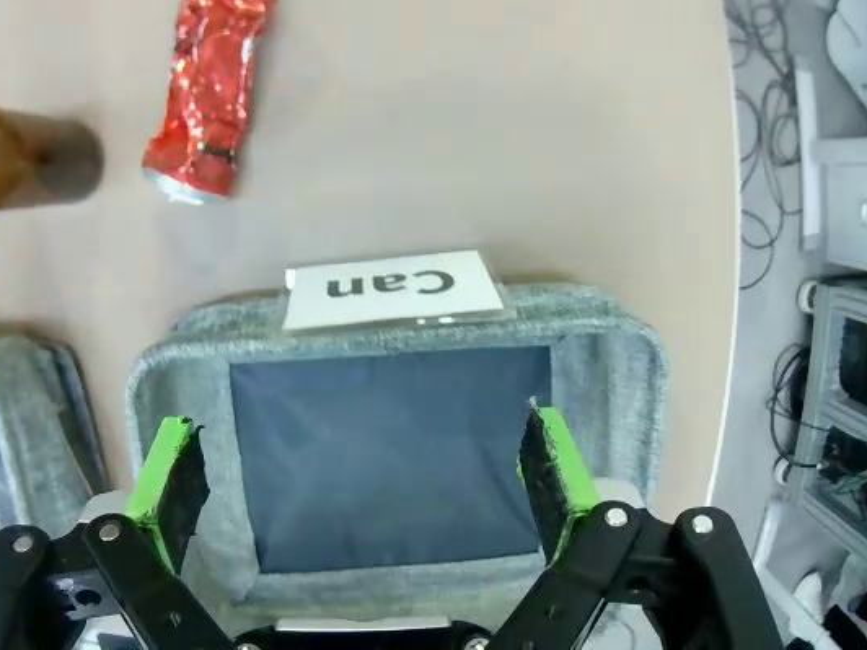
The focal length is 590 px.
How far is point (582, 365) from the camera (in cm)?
34.5
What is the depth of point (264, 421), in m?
0.366
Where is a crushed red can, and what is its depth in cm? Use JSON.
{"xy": [225, 13], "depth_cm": 29.6}
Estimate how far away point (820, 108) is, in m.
1.114
